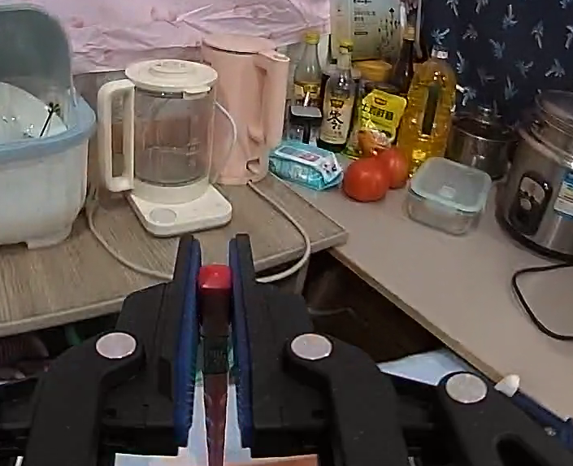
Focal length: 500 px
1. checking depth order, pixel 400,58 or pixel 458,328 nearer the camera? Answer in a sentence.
Pixel 458,328 is closest.
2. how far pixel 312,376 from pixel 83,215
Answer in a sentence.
I'd say 72.1 centimeters.
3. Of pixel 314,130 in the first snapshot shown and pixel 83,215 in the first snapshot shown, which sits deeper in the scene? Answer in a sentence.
Pixel 314,130 in the first snapshot shown is further.
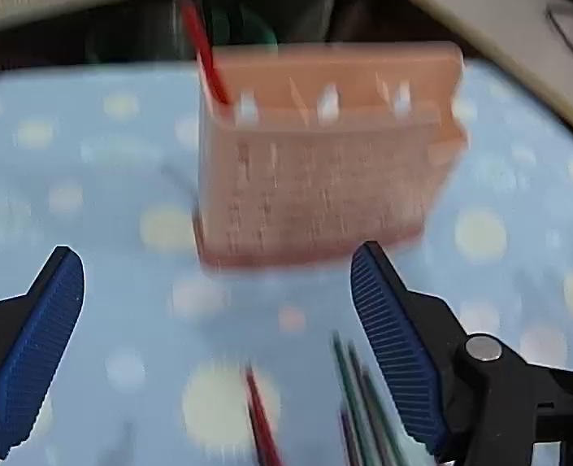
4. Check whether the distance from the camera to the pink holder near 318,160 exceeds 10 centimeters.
Yes.
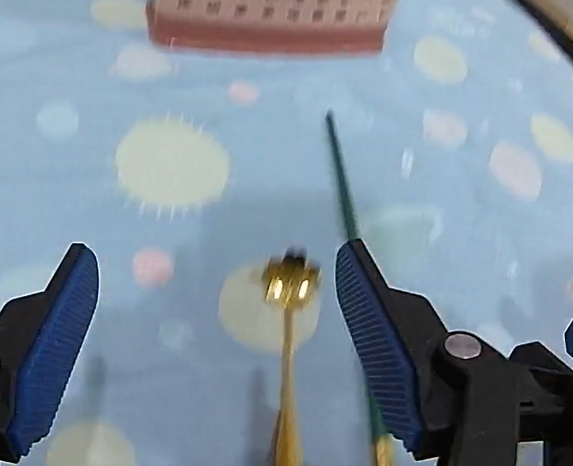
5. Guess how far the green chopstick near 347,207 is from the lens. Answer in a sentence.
The depth is 28.0 centimeters.
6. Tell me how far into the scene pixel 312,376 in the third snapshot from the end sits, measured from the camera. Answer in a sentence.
Pixel 312,376 in the third snapshot from the end sits about 7.9 centimeters away.
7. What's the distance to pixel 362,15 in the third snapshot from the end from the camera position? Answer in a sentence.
The camera is 114.7 centimeters from pixel 362,15 in the third snapshot from the end.
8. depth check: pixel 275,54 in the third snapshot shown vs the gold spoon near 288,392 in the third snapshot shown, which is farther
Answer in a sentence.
It would be pixel 275,54 in the third snapshot shown.
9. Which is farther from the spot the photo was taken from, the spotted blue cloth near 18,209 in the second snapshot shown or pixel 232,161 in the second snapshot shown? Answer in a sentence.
I think the spotted blue cloth near 18,209 in the second snapshot shown.
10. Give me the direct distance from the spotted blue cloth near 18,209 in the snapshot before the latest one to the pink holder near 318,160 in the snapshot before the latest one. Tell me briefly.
Roughly 24.5 centimeters.
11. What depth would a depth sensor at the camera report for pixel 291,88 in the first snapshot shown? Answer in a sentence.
I'd estimate 112.0 centimeters.
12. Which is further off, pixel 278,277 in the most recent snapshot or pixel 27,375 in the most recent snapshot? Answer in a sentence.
Pixel 278,277 in the most recent snapshot is the farther one.
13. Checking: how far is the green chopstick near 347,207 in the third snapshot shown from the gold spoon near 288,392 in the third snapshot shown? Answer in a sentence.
I get 11.1 centimeters.
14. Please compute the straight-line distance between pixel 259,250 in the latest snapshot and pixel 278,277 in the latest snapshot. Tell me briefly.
About 2.0 centimeters, straight-line.
